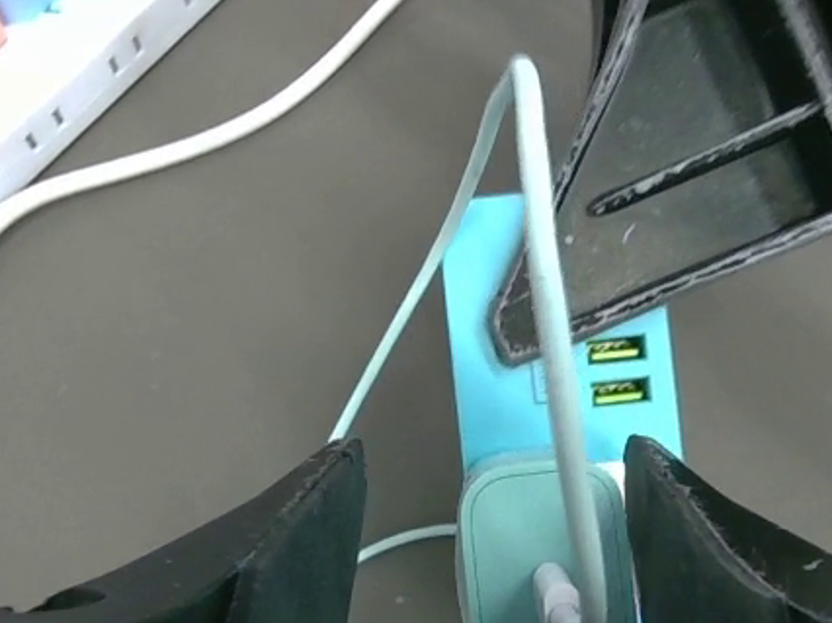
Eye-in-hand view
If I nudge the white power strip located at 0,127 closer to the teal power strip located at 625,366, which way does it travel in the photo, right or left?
right

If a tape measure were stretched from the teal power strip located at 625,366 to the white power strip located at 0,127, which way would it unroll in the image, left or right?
left

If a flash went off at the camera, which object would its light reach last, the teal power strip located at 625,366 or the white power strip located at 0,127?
the white power strip

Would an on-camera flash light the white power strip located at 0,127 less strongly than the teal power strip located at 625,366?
yes

